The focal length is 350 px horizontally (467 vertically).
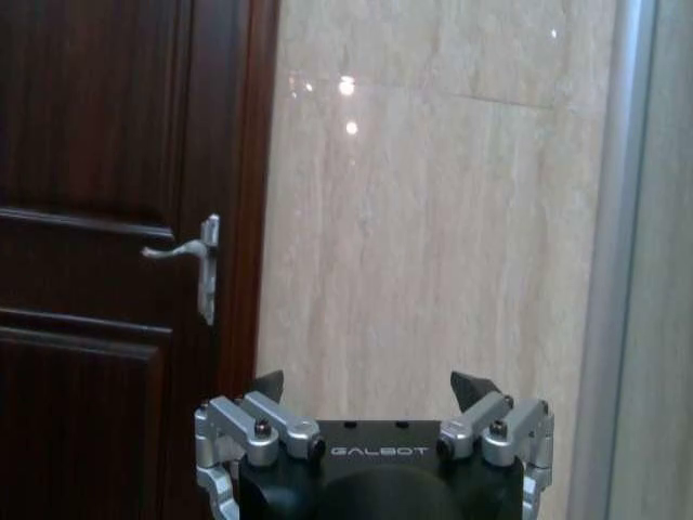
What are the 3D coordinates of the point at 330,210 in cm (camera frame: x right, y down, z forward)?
(-2.7, -6.3, 53.1)

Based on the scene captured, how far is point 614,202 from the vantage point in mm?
502

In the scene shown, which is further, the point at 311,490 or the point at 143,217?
the point at 143,217

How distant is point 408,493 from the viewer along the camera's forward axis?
112 mm

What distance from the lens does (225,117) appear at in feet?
2.05

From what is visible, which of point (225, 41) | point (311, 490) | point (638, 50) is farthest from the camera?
point (225, 41)

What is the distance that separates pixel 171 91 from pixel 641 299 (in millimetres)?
785

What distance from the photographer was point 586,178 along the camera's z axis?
0.52 meters

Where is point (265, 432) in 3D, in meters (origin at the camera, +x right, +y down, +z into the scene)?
(-0.029, 0.044, 0.124)

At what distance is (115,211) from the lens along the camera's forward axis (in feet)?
2.07

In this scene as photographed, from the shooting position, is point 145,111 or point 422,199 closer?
point 422,199

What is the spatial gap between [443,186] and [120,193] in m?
0.56

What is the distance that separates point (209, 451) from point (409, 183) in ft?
1.45

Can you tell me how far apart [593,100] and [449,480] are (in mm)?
575

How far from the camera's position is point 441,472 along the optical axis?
0.12 meters

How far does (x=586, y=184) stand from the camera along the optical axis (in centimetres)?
52.4

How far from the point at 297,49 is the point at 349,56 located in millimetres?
78

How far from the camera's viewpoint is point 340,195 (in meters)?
0.53

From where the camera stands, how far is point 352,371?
538 millimetres

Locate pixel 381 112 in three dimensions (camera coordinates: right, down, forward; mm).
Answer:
(50, -174, 525)

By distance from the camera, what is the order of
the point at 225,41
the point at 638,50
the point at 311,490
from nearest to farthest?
the point at 311,490, the point at 638,50, the point at 225,41

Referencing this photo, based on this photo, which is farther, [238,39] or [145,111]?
[145,111]

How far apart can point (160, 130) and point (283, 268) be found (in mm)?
315
